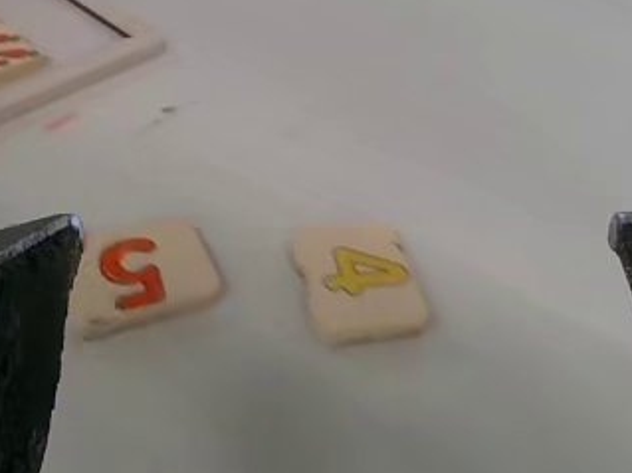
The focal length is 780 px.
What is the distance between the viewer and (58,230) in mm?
93

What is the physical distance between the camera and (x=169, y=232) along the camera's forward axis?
0.187m

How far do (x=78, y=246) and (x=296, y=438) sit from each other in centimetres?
7.3

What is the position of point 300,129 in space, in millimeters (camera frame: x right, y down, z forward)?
(-5, -31, 225)

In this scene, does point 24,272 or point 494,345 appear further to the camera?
point 494,345

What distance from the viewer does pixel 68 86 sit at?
22.8 cm

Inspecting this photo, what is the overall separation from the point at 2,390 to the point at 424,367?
0.111 metres

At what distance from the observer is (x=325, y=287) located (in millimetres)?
179

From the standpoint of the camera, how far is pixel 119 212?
7.62 inches

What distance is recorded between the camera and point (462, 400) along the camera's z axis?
0.165m

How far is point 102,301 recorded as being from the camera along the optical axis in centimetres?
16.8

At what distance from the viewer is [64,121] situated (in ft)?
0.712

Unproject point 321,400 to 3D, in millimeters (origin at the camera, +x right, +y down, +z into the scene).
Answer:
(1, 34, 162)

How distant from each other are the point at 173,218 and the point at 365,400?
6.7 centimetres

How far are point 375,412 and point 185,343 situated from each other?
0.043 m

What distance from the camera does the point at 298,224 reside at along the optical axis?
7.79 inches

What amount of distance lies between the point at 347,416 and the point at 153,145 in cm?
9.7

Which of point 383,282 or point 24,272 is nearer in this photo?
point 24,272

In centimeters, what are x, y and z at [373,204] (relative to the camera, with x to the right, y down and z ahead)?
(1.5, -0.9, 20.6)

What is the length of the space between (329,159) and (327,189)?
0.50 inches
